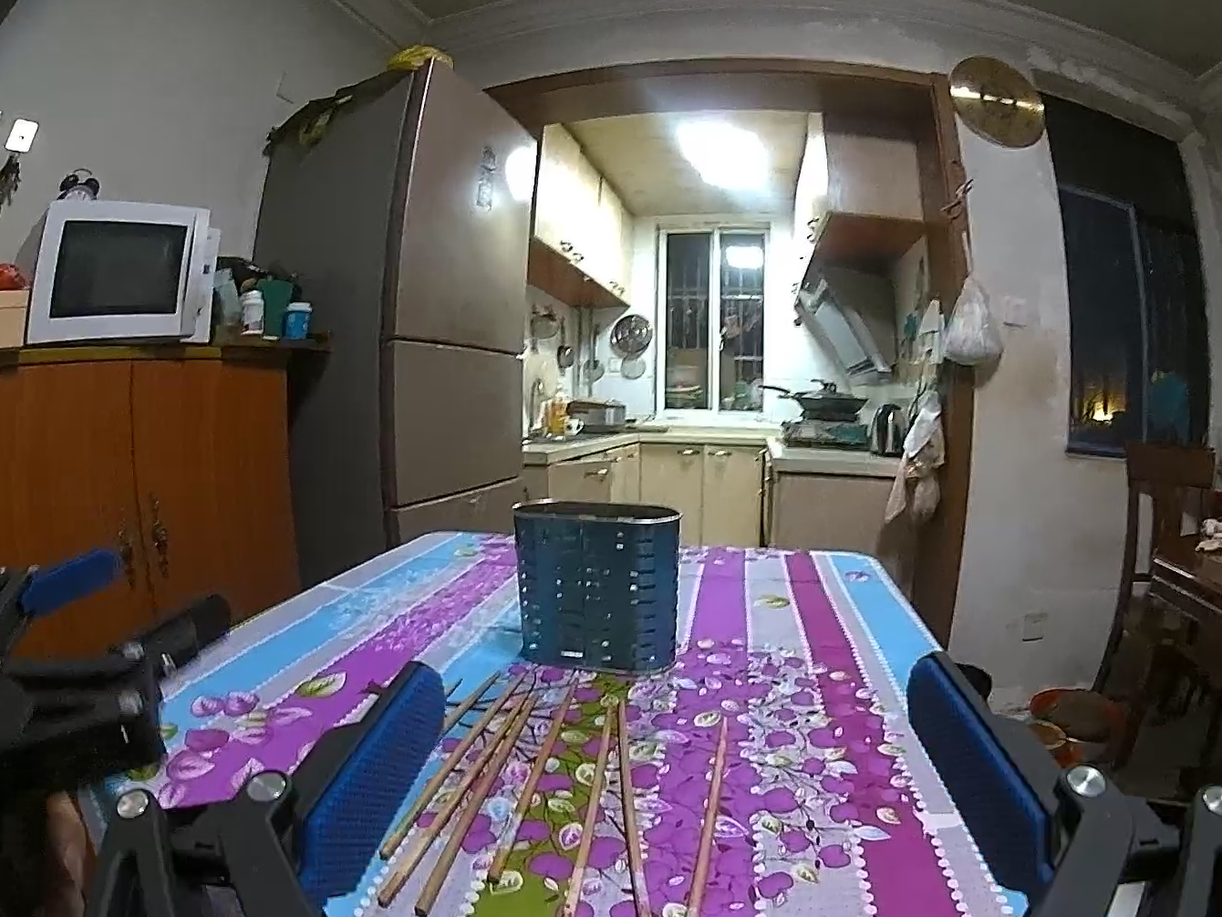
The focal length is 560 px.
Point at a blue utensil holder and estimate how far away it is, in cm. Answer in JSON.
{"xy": [595, 567], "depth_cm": 46.2}
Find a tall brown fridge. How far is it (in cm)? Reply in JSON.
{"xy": [398, 222], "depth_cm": 95.0}
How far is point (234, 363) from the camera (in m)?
0.811
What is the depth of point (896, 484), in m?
1.689
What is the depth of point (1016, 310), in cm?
138.9
